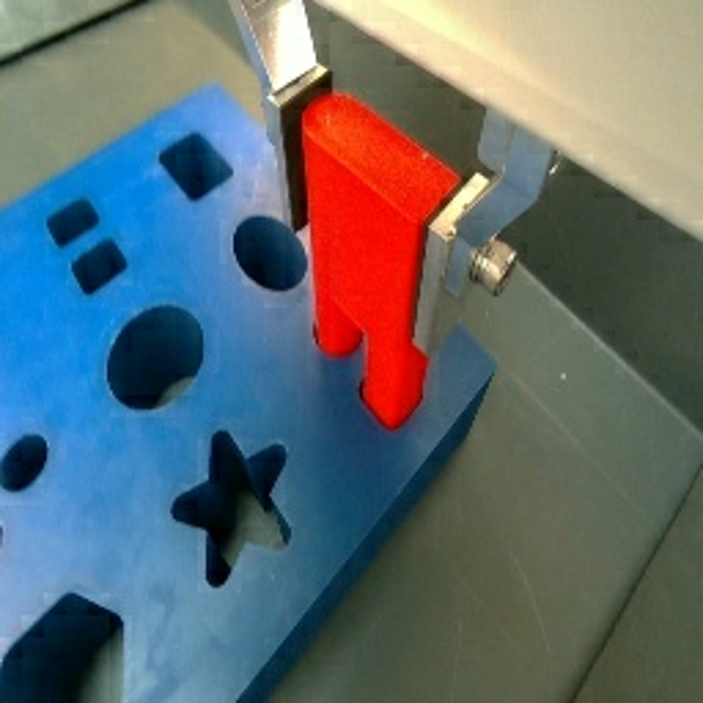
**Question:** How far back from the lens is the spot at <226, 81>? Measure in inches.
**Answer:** Depth: 14.8 inches.

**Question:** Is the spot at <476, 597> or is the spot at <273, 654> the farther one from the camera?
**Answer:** The spot at <476, 597> is more distant.

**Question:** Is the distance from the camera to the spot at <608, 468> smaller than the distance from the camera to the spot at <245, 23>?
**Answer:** no

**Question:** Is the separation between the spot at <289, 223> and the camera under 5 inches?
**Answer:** no

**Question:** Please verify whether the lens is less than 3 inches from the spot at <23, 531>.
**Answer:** no

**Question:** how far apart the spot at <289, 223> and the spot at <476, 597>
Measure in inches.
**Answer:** It's about 6.0 inches.

